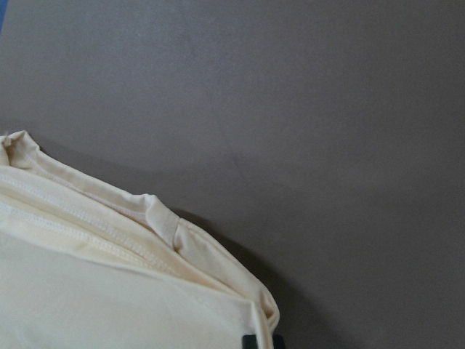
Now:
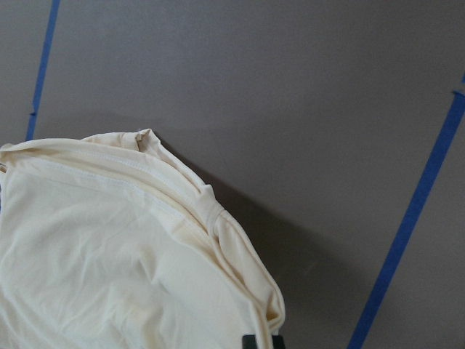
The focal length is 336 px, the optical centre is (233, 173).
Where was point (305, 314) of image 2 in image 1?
out of view
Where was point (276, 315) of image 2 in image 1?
moved
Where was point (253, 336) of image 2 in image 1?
moved
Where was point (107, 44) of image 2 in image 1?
out of view
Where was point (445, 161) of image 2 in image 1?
out of view
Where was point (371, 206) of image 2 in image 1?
out of view
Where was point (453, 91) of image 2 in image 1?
out of view
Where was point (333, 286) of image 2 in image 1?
out of view
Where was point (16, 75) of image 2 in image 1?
out of view
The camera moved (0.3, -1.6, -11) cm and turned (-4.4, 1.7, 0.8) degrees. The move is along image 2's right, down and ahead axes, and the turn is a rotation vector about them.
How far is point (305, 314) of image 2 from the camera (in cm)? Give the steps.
Match in image 1: out of view, so can't triangulate
Depth ≈ 29.8 cm
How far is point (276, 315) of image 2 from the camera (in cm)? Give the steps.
Match in image 1: it moved, so can't triangulate
Depth ≈ 18.9 cm
